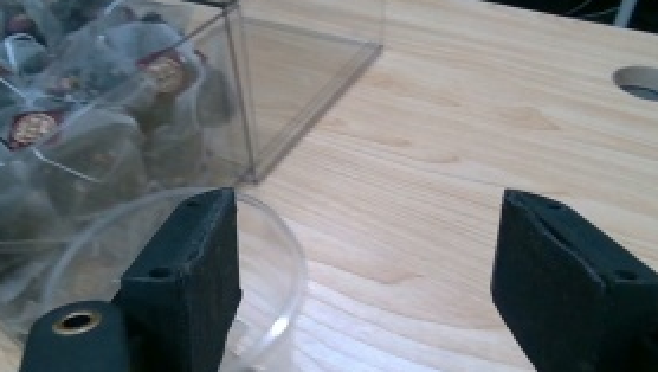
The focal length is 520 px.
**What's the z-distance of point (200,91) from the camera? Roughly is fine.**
About 10 inches from the camera.

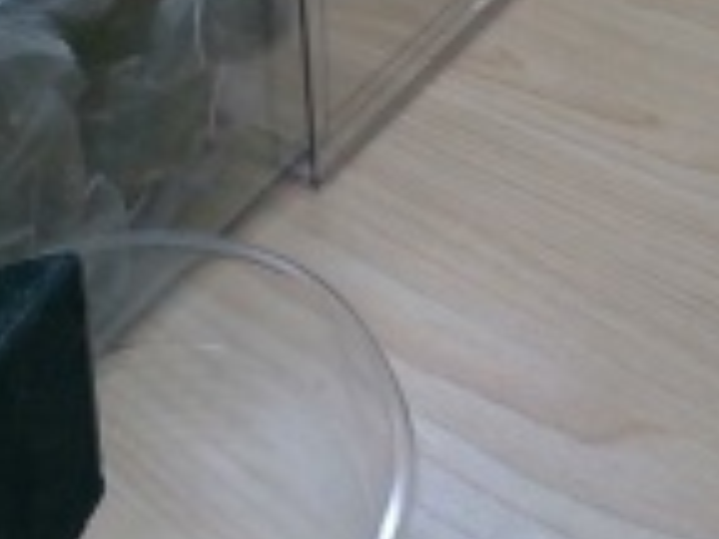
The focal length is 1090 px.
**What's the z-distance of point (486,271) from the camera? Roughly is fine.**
About 11 inches from the camera.

